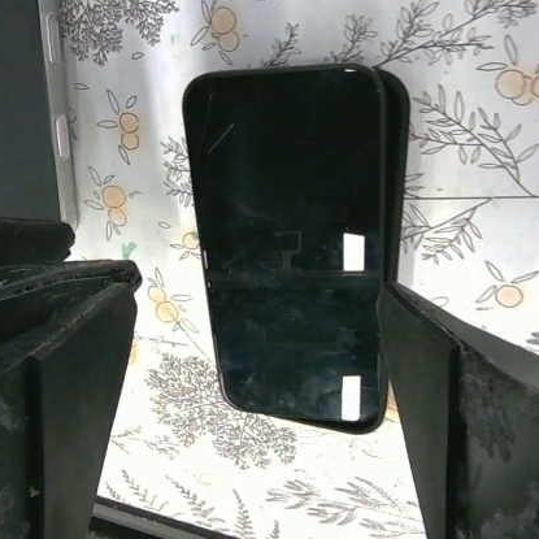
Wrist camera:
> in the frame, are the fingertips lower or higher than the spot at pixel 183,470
higher
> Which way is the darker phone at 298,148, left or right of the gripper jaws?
right
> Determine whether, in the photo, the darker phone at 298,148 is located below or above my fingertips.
above
